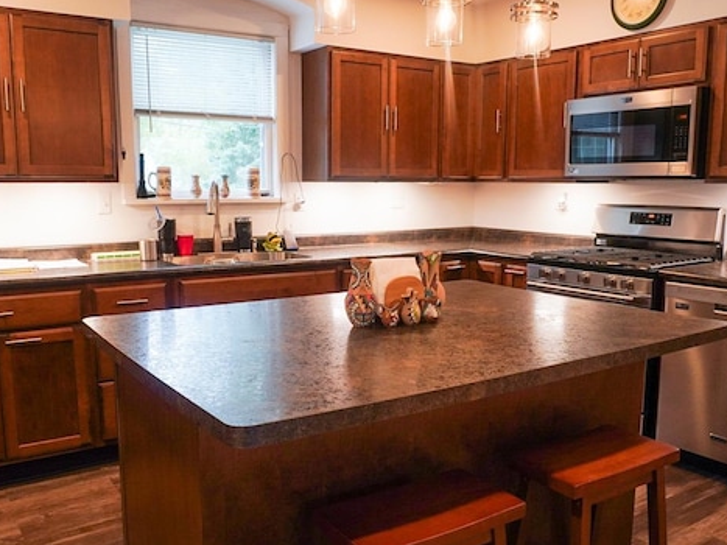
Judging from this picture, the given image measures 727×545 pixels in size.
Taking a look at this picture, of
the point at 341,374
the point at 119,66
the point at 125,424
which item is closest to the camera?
the point at 341,374

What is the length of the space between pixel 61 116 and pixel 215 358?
7.60ft

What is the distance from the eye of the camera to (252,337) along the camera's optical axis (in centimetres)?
196

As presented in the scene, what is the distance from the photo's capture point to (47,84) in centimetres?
343

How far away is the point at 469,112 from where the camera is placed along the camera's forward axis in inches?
195

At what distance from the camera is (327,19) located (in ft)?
6.71

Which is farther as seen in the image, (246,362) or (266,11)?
(266,11)

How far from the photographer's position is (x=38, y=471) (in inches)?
130

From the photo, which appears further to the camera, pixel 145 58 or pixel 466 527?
pixel 145 58

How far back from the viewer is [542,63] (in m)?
4.48

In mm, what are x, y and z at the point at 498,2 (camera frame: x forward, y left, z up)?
(4947, -927, 1847)

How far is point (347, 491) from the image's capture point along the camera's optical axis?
1.75 metres

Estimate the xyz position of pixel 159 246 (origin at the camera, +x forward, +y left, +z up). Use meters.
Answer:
(4.00, 1.15, 0.14)

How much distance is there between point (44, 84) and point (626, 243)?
11.1 ft

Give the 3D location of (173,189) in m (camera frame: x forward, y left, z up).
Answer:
(4.24, 1.13, 0.50)

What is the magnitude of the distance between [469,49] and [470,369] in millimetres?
3884

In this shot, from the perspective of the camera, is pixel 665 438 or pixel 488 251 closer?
pixel 665 438

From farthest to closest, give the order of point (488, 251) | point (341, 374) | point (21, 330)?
point (488, 251), point (21, 330), point (341, 374)

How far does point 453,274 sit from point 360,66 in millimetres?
1443

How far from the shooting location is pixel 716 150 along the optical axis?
12.0 ft

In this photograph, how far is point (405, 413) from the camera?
1445 millimetres

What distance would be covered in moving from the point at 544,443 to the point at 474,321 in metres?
0.41

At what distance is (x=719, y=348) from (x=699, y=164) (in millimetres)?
997
